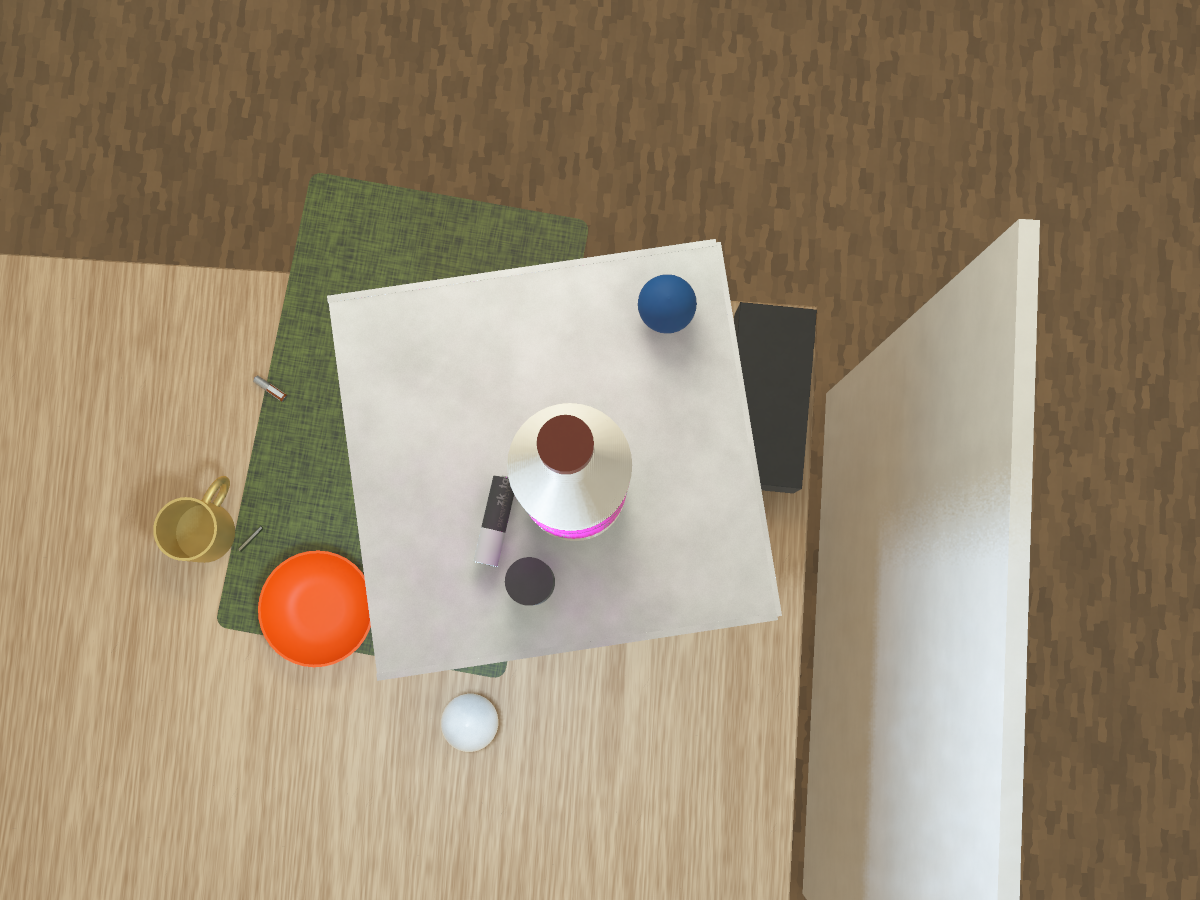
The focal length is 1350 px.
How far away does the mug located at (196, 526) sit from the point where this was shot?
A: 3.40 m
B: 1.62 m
B
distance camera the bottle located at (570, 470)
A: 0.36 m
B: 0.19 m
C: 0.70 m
C
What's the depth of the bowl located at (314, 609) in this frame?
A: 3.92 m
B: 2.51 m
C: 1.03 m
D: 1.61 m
D
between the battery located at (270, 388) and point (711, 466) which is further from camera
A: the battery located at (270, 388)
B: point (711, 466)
A
